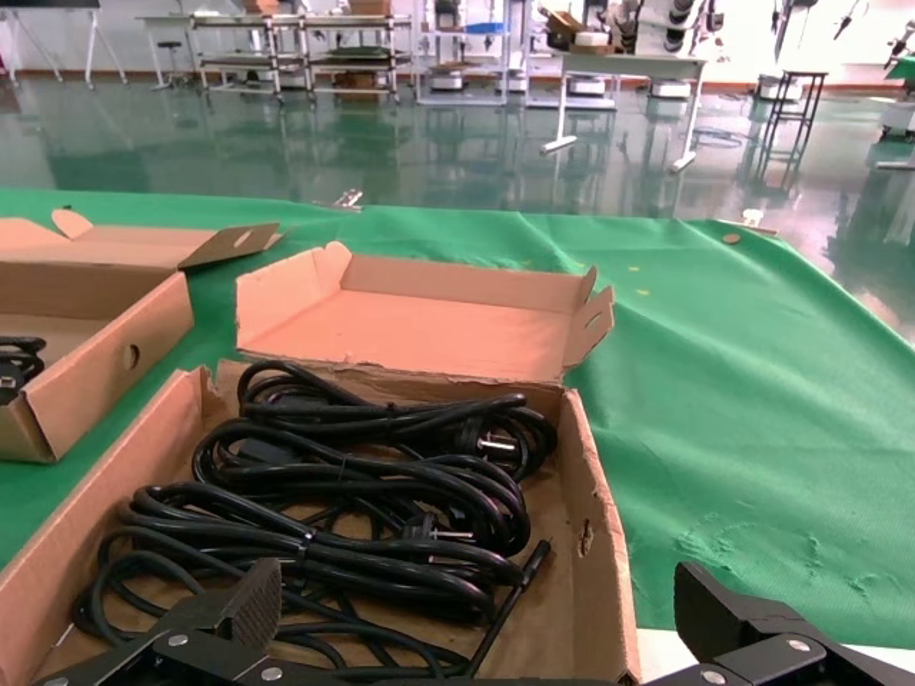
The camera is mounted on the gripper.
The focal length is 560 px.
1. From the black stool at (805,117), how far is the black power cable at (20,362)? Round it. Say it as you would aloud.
Four hundred seventy-two centimetres
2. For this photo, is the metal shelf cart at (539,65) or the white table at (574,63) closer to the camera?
The white table
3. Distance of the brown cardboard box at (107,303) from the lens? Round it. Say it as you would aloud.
Forty-eight centimetres
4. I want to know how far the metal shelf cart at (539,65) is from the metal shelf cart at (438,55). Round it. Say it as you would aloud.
Eighty-three centimetres
